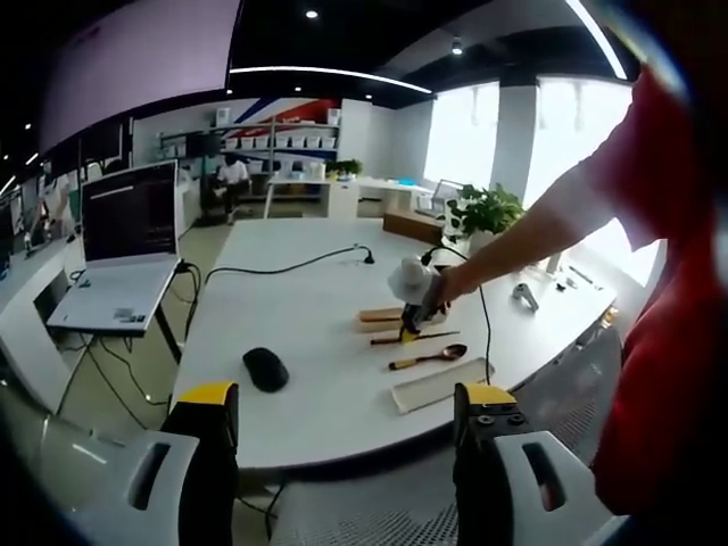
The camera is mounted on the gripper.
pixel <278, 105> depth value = 426 cm.
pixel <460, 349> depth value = 49 cm.
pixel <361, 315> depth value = 55 cm.
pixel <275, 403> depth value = 34 cm.
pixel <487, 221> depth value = 108 cm.
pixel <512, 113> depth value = 204 cm.
